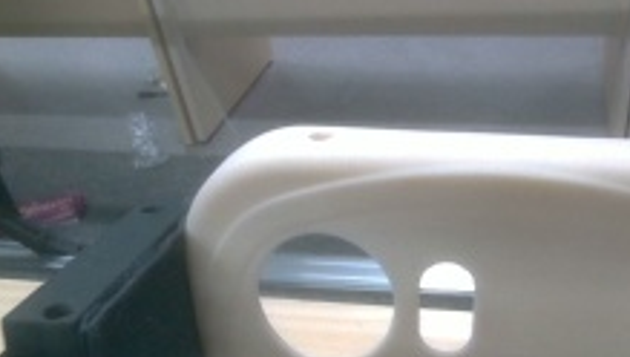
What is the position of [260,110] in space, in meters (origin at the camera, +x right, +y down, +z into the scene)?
(-0.160, -0.210, 1.993)

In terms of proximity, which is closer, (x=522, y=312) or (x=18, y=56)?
(x=522, y=312)

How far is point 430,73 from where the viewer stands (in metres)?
2.058

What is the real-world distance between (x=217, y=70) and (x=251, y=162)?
1.861 meters

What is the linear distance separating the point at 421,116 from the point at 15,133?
125.9cm

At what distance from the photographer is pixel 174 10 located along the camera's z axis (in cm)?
166.3

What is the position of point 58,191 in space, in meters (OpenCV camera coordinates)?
(-0.664, 0.034, 1.786)

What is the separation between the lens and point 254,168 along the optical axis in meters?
0.082

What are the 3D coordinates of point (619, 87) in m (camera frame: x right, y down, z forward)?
(0.781, -0.234, 1.501)

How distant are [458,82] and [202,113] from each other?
0.799m

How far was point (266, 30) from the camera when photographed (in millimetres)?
1634

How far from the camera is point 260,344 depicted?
0.090 meters

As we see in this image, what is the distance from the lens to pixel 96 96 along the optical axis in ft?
7.383

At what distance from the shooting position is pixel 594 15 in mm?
1372

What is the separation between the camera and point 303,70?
2.194 meters

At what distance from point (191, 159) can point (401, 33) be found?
690 millimetres

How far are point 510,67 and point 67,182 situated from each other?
1.386m

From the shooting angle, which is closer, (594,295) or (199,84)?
(594,295)

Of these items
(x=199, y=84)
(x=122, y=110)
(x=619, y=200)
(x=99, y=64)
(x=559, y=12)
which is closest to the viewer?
(x=619, y=200)

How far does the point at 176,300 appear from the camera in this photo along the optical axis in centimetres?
8.7

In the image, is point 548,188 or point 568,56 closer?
point 548,188

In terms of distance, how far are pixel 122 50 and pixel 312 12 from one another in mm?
1184

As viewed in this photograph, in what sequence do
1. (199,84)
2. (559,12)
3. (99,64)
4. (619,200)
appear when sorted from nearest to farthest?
(619,200) → (559,12) → (199,84) → (99,64)
